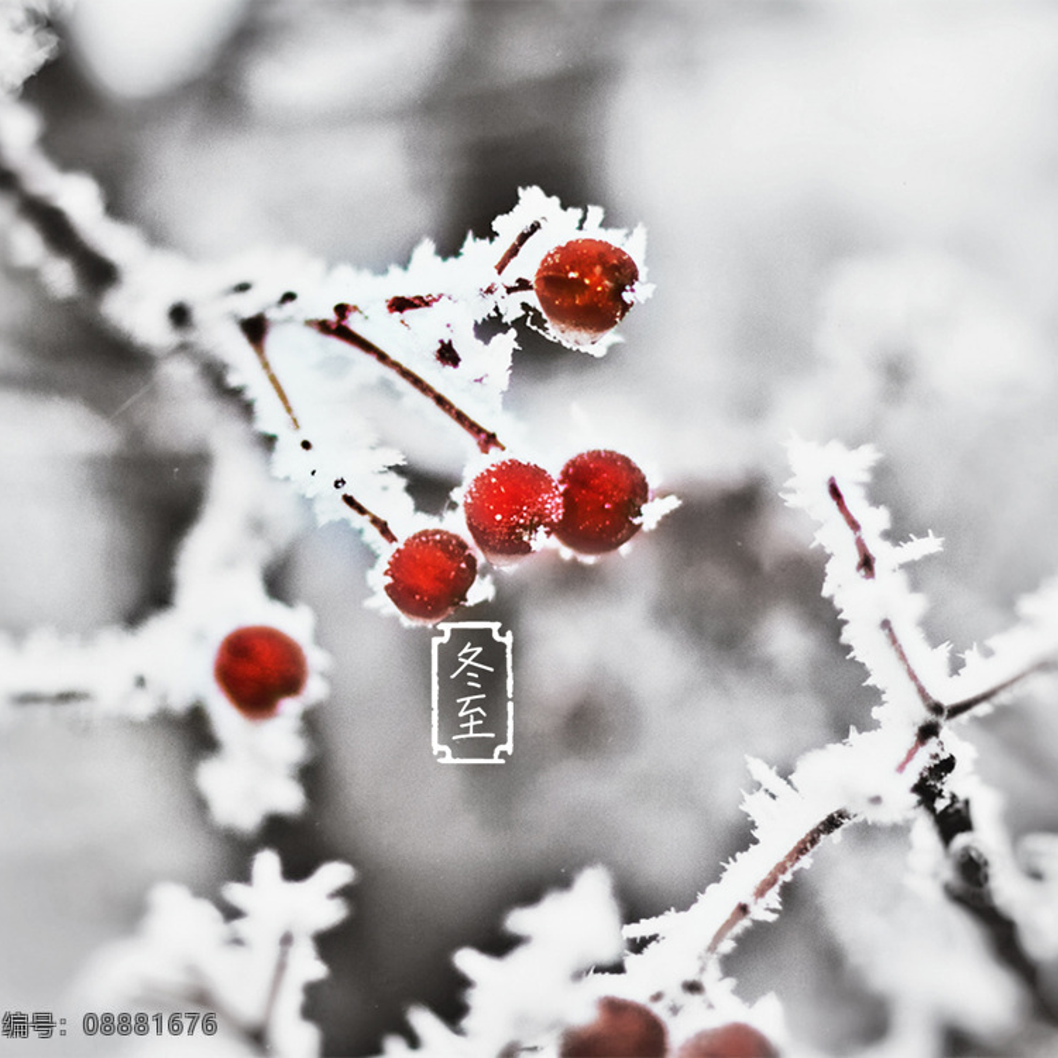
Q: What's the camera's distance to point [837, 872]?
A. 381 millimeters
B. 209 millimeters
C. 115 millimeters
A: C.
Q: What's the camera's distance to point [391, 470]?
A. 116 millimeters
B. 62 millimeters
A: A.
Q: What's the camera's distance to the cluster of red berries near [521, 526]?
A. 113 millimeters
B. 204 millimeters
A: A.
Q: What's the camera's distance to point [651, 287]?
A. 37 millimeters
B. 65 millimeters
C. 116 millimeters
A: C.
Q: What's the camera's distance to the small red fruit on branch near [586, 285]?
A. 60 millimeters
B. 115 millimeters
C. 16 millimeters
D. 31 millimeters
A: B.
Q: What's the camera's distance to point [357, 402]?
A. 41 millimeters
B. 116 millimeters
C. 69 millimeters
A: B.
